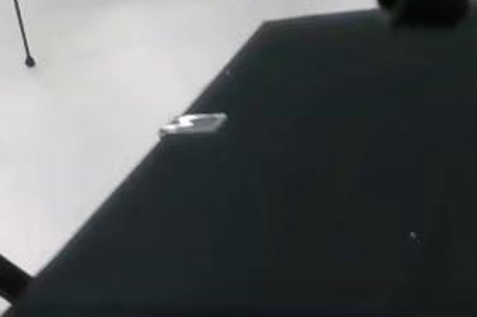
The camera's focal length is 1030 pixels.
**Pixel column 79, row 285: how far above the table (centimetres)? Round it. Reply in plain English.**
Pixel column 79, row 285 is 0 cm above the table.

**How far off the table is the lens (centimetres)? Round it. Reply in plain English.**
The camera is 31 cm above the table.

